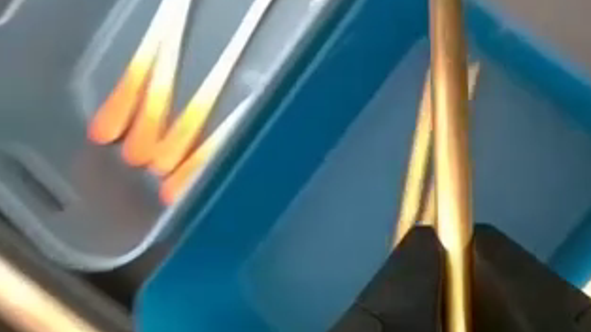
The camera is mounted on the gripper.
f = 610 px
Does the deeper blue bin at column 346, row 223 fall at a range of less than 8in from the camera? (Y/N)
N
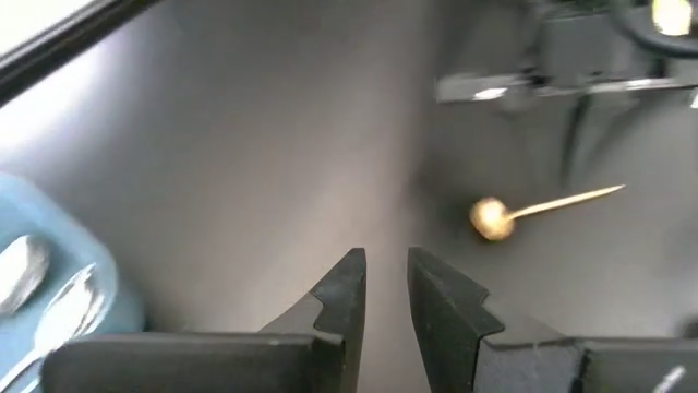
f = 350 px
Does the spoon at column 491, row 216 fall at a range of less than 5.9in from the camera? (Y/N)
N
